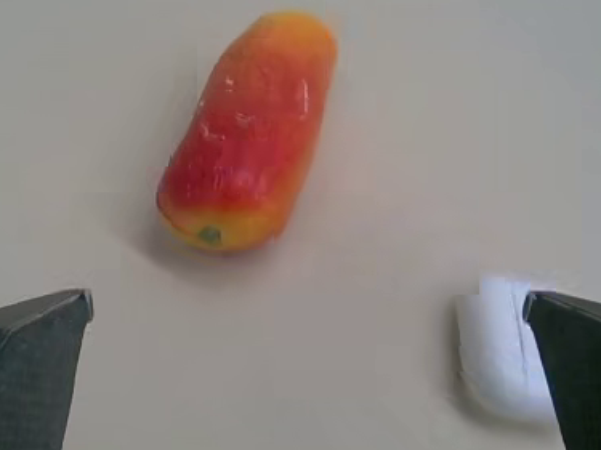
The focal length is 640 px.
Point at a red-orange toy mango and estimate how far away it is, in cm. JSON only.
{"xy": [244, 132], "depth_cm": 22.7}
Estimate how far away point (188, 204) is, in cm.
21.8
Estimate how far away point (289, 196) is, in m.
0.23
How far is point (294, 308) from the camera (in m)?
0.23
